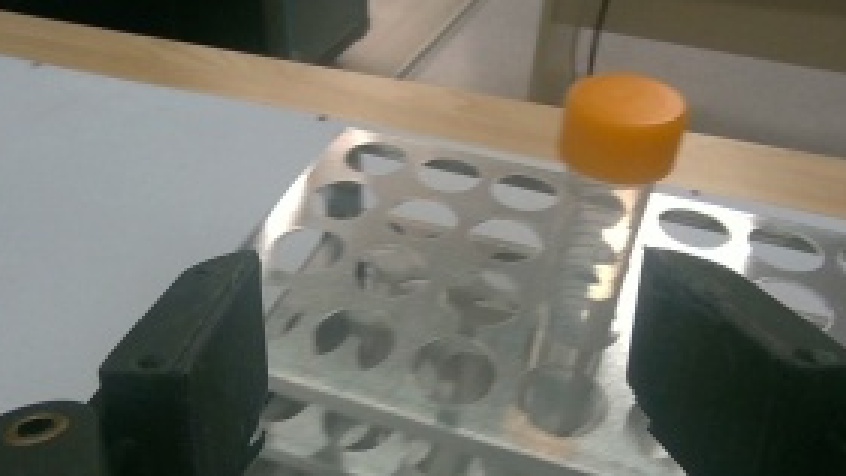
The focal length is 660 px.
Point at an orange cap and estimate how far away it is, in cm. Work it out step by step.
Location: (621, 109)
Edges: (563, 118), (682, 138)
Size in pixels = √((682 - 563)² + (138 - 118)²) = 121 px
Real size ≈ 2.0 cm
Depth = focal length · real size / size in pixels = 660 · 2.0 / 121 = 10.9 cm
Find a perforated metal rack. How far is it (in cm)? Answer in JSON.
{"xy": [462, 447], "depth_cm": 12.0}
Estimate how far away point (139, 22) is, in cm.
130.4
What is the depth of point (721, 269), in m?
0.093
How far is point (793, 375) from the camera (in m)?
0.070
